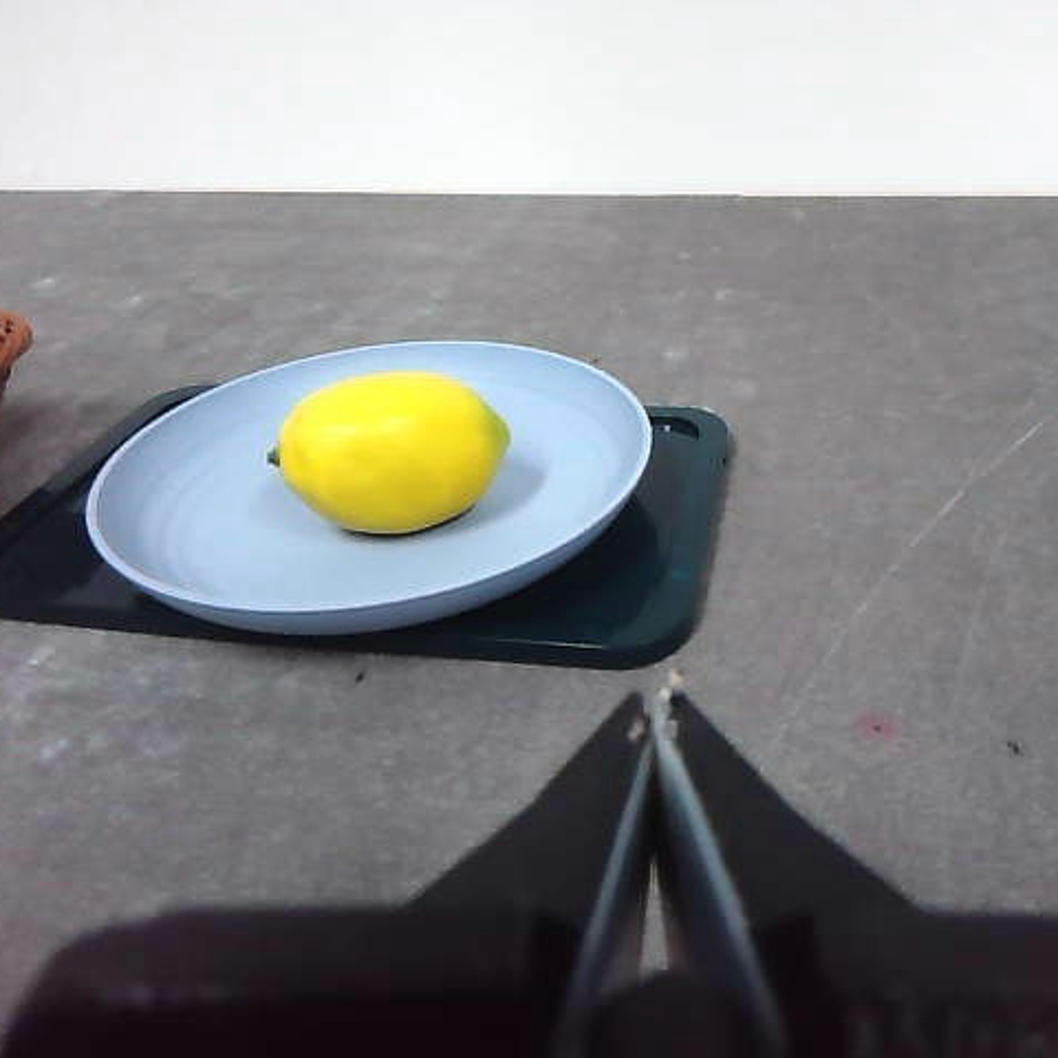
Width of the lemon please.
A. 6 centimetres B. 4 centimetres
Answer:
A
Please compute the straight-line distance between the plate @ (192, 516) and the lemon @ (395, 450).
A. 10 centimetres B. 6 centimetres
Answer:
A
